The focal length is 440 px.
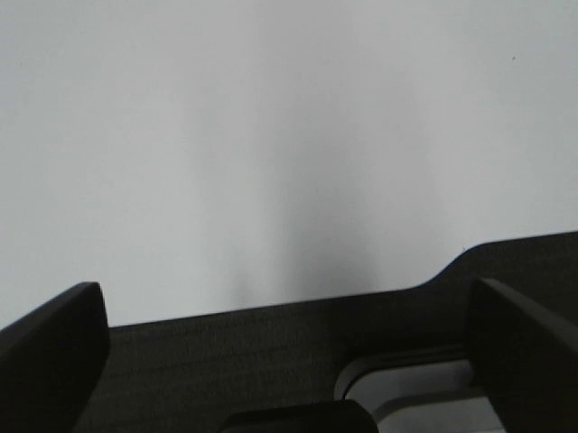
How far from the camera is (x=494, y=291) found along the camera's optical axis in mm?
109

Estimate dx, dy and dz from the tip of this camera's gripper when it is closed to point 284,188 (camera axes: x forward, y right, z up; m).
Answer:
(0.200, -0.002, 0.038)

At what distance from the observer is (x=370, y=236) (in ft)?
1.024

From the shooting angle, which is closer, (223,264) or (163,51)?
(223,264)

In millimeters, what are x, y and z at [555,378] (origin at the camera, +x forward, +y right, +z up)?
(86, 51, -35)

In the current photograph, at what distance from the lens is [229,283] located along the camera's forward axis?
309 mm

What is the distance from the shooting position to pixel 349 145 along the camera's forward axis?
1.066 feet

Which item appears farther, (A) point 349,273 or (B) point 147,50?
(B) point 147,50

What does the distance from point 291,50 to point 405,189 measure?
135mm

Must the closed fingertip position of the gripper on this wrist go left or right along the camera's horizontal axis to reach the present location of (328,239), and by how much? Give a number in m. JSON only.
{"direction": "right", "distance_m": 0.029}

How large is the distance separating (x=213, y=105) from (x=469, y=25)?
20.1cm

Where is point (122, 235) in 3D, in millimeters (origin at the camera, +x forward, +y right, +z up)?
(318, -117, -28)

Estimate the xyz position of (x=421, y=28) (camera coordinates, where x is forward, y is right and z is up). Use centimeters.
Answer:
(33.8, 10.1, 12.7)

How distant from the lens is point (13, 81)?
13.39 inches

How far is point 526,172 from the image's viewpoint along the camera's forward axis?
1.043ft

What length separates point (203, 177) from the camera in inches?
12.74

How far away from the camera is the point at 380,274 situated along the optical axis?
1.008ft

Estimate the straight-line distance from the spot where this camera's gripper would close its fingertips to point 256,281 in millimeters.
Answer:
191

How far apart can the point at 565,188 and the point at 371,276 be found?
15.0cm

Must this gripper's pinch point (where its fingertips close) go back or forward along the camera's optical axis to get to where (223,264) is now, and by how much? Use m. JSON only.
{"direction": "forward", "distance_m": 0.191}

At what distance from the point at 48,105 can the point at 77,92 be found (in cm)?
2.3

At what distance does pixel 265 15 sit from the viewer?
1.127ft

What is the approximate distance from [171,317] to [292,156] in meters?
0.141

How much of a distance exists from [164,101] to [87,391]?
0.847ft
